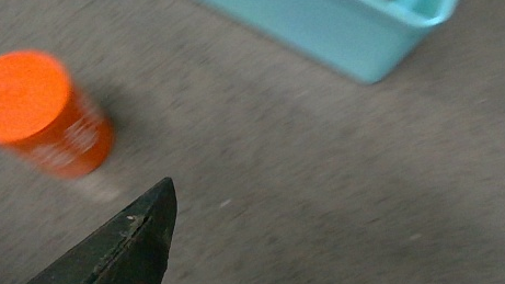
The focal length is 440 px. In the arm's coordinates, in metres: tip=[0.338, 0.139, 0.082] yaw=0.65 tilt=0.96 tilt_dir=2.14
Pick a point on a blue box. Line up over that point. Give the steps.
Blue box: at (331, 9)
Spot straight below the gripper: (289, 252)
Gap right in the image ≈ 0.013 m
Gap up in the image ≈ 0.118 m
Image right, in the arm's axes = (cos(yaw), sin(yaw)) = (cos(0.65), sin(0.65)) = (0.796, 0.605)
Image up, in the arm's axes = (-sin(yaw), cos(yaw)) = (-0.605, 0.796)
Move = gap right × image right + gap up × image up = 0.013 × (0.796, 0.605) + 0.118 × (-0.605, 0.796) = (-0.061, 0.102) m
Target = tip + move = (0.338, 0.139) + (-0.061, 0.102) = (0.277, 0.241) m
Length of the move = √((-0.061)² + 0.102²) = 0.119 m
Lined up to begin with (within 0.02 m)? 0.119 ≥ 0.02, so no
